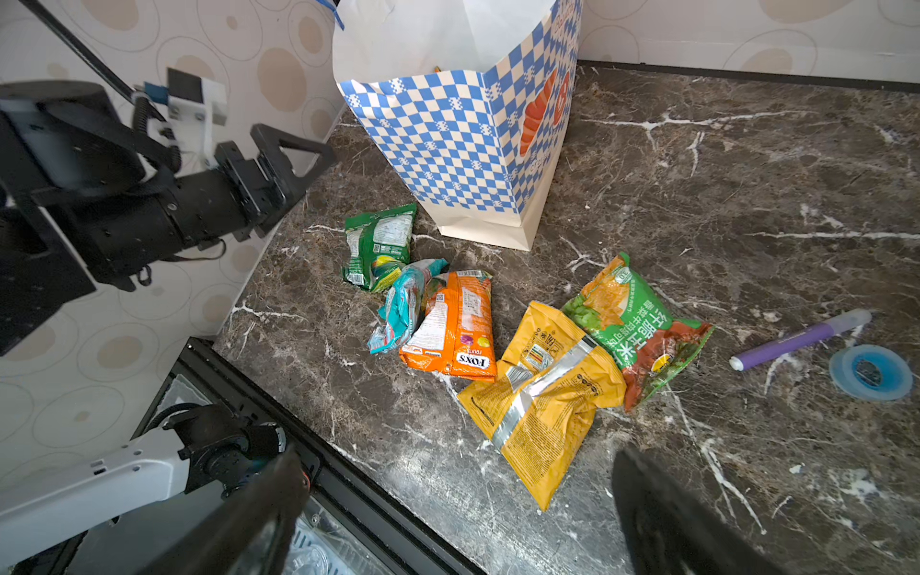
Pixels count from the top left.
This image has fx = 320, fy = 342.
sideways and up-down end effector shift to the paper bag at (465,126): 0.1 inches to the right; 3.0 inches up
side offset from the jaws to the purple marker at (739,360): 12.1 inches to the right
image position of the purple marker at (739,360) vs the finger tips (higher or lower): higher
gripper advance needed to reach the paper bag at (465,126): 10.3 inches
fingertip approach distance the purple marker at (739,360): 8.8 inches
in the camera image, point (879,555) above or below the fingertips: below
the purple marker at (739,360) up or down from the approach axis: down
